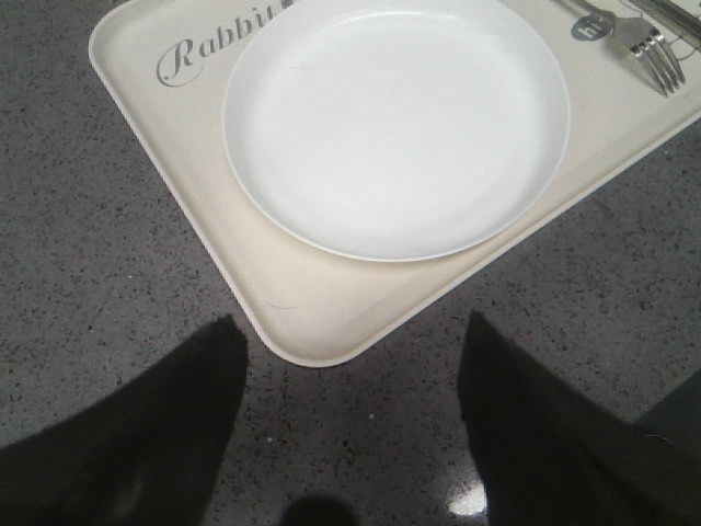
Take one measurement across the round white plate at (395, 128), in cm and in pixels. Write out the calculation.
True span ≈ 18.2 cm
Edges: (223, 130), (567, 130)
Span in pixels = 567 - 223 = 344 px
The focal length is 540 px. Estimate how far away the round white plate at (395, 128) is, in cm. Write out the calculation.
Distance from the camera = focal length · true span / span in pixels = 540 · 18.2 / 344 = 28.6 cm
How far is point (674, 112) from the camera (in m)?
0.294
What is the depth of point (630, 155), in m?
0.286
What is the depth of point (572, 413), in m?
0.079
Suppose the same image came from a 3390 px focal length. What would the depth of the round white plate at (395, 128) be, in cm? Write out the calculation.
Distance from the camera = focal length · true span / span in pixels = 3390 · 18.2 / 344 = 179.4 cm
